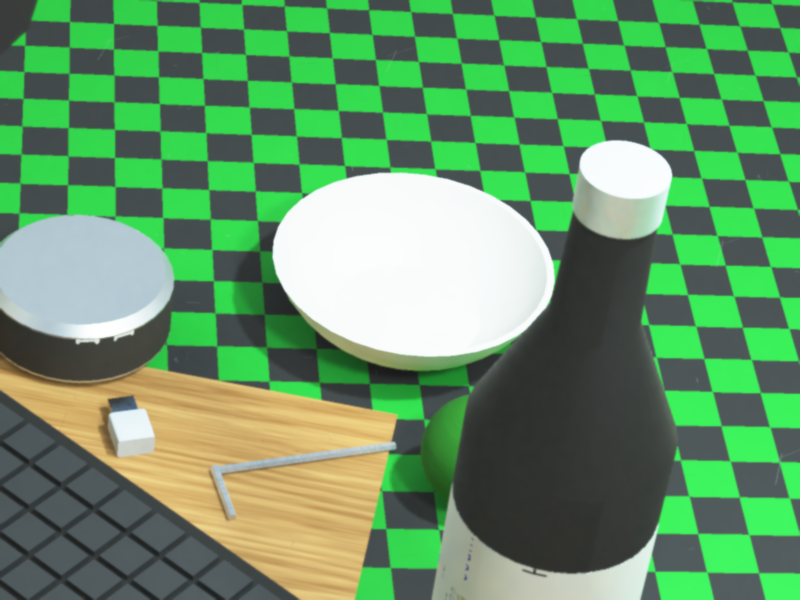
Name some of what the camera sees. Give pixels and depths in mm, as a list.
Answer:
- bowl (412, 270): 1278 mm
- hex key (284, 462): 1170 mm

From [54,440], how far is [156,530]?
70 mm

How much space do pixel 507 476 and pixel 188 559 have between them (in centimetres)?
22.8

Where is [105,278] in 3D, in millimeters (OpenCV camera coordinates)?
(-133, -10, 1200)

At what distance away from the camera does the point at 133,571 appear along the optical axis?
3.581 ft

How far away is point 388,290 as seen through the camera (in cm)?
126.5

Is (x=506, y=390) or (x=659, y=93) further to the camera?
(x=659, y=93)

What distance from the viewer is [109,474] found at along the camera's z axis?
1136mm

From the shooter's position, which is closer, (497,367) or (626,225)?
(626,225)

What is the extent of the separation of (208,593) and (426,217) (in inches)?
10.52

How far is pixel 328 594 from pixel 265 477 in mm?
73

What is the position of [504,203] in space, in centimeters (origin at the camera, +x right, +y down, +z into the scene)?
(5.2, -4.8, 133.2)

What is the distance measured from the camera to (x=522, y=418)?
0.91 meters

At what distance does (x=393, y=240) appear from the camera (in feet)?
4.21

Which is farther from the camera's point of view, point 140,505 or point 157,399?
point 157,399

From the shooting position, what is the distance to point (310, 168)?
4.383 feet

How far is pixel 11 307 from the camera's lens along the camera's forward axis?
1181mm

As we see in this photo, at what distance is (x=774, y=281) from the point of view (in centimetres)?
130.9
